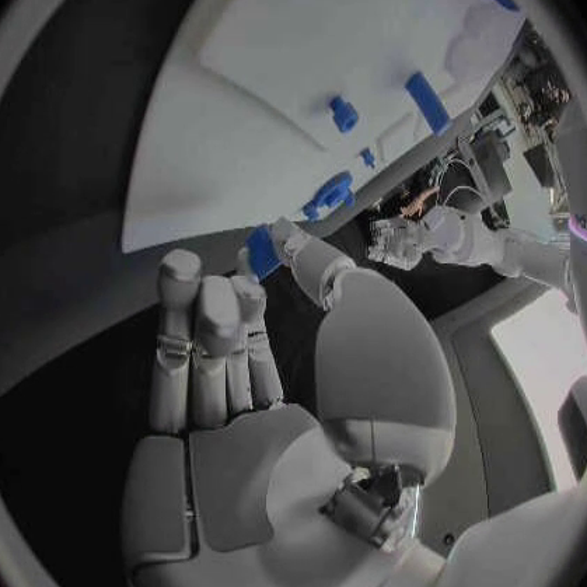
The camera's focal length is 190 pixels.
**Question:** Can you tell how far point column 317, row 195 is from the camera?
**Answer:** 24.8 centimeters

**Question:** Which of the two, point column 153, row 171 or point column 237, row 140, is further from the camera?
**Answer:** Point column 237, row 140

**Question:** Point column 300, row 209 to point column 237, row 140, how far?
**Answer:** 18.9 centimeters

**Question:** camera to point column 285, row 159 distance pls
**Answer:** 13.6 centimeters

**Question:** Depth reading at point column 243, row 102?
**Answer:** 6.9 centimeters

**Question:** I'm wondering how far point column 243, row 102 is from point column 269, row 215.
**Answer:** 15.3 centimeters

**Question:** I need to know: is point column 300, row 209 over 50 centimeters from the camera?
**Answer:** No

